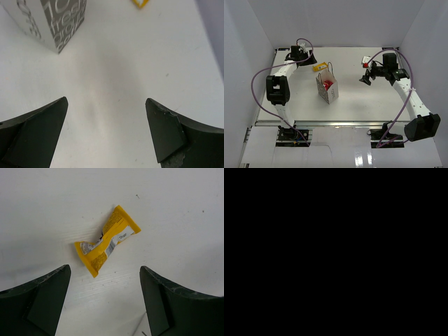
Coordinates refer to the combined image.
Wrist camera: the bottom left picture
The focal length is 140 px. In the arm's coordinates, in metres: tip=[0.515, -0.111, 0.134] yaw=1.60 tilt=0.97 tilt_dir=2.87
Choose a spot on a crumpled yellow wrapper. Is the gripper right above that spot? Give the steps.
Crumpled yellow wrapper: at (106, 239)
Spot straight below the gripper: (87, 264)
Error right in the image: about 0.032 m
Error up in the image: about 0.040 m
Image right, in the arm's axes = (cos(yaw), sin(yaw)) = (cos(1.60), sin(1.60)) = (-0.029, 1.000)
Image up, in the arm's axes = (-sin(yaw), cos(yaw)) = (-1.000, -0.029)
Move = error right * image right + error up * image up = 0.032 * (-0.029, 1.000) + 0.040 * (-1.000, -0.029) = (-0.041, 0.031) m
Goal = tip + move = (0.515, -0.111) + (-0.041, 0.031) = (0.474, -0.080) m
Distance to move = sqrt((-0.041)^2 + 0.031^2) = 0.051 m
Lined up (within 0.02 m)? 0.051 >= 0.02, so no
